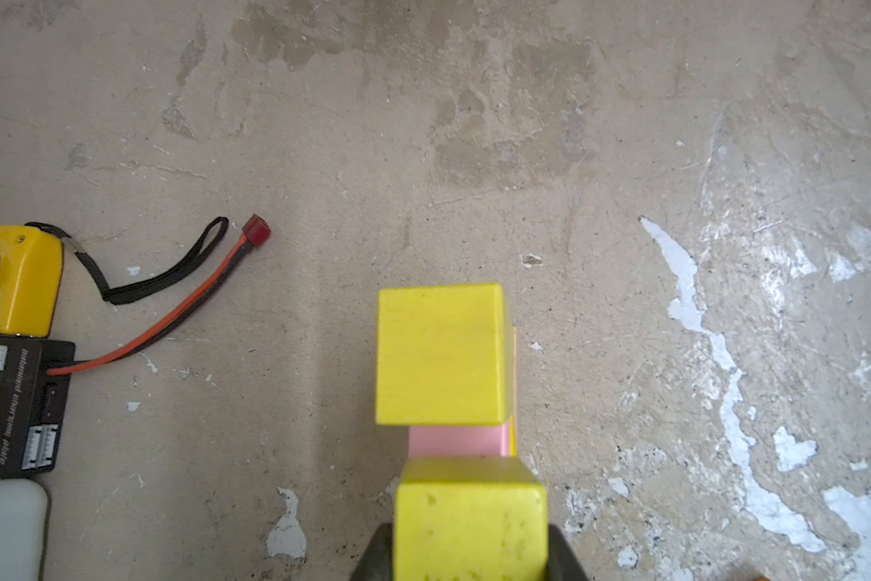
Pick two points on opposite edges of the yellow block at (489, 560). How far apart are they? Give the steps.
Physical size ≈ 2.9 cm
Edge pixels: (394, 560), (546, 560)
Size in pixels = 546 − 394 = 152 px
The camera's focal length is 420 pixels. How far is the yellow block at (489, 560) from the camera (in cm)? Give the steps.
Distance from the camera = focal length × physical size ÷ size in pixels = 420 × 2.9 ÷ 152 = 8.0 cm
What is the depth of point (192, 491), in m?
0.22
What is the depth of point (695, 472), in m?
0.18
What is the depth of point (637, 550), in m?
0.18
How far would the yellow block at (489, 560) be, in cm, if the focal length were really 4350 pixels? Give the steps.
Distance from the camera = focal length × physical size ÷ size in pixels = 4350 × 2.9 ÷ 152 = 83.0 cm
